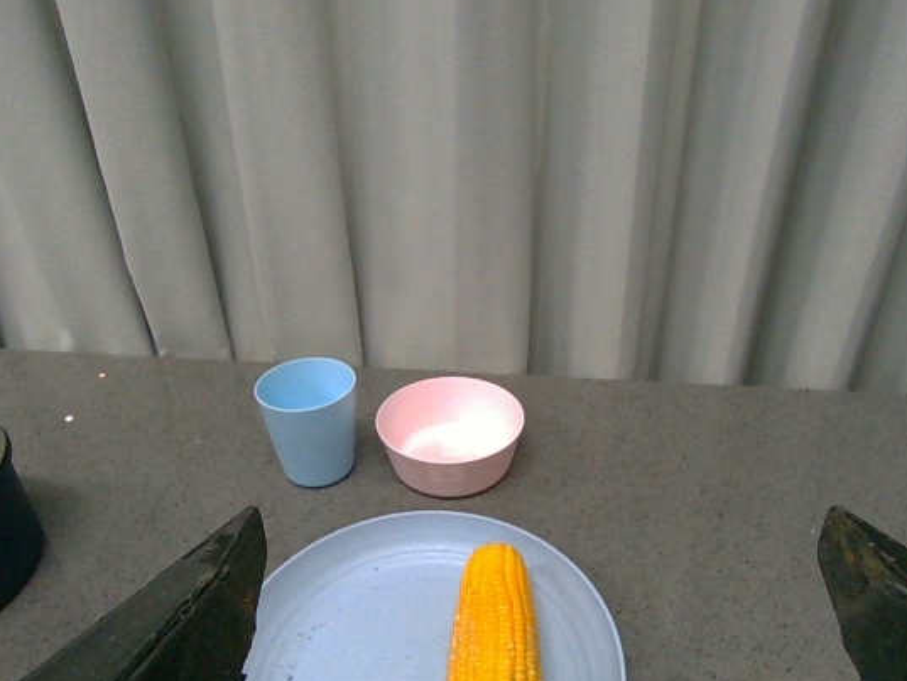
Please find the distance between the corn at pixel (495, 668) and the gripper's fingertips.
A: 23 inches
B: 11 inches
C: 5 inches
D: 51 inches
B
